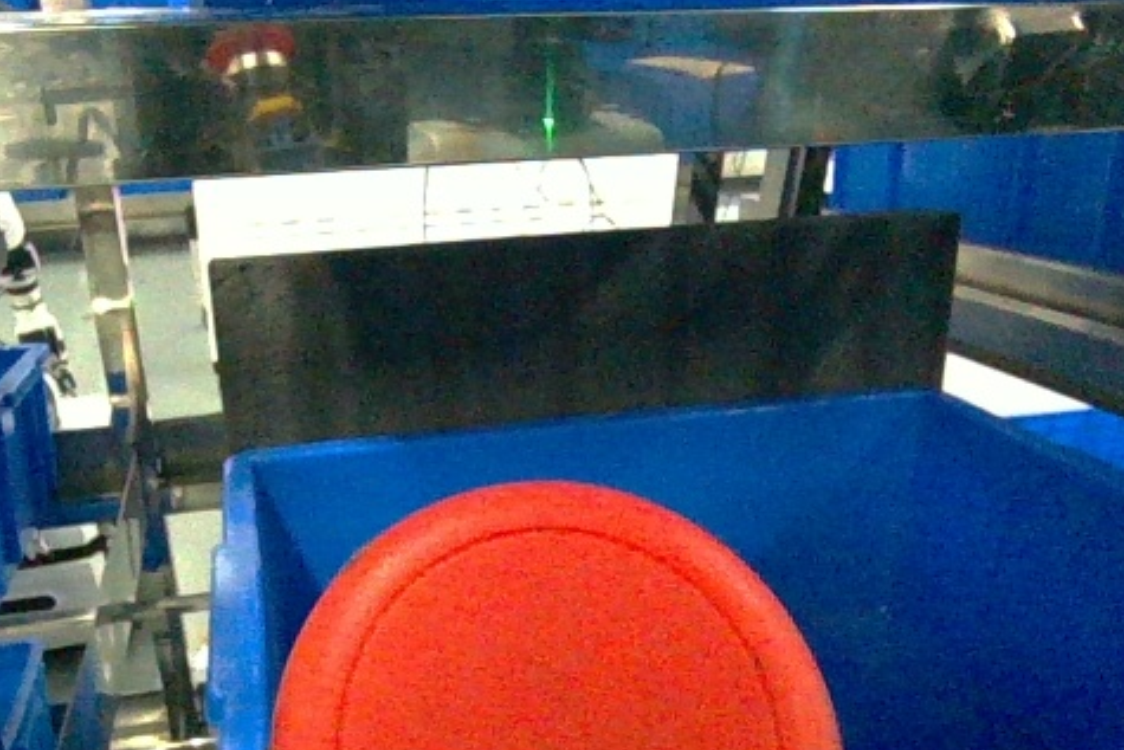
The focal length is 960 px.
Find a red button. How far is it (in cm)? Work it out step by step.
Location: (562, 739)
Opposite edges: (273, 727), (838, 727)
Apparent size = 838 - 273 = 565 px
Physical size ≈ 3.9 cm
Depth = focal length × physical size / apparent size = 960 × 3.9 / 565 = 6.6 cm
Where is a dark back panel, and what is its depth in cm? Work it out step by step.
Location: (597, 325)
Opposite edges: (219, 356), (952, 289)
Apparent size = √((952 - 219)² + (356 - 289)²) = 736 px
Physical size ≈ 46.8 cm
Depth = focal length × physical size / apparent size = 960 × 46.8 / 736 = 61.0 cm
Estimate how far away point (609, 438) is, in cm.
58.2
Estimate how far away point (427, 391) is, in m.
0.572
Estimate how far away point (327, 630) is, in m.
0.066
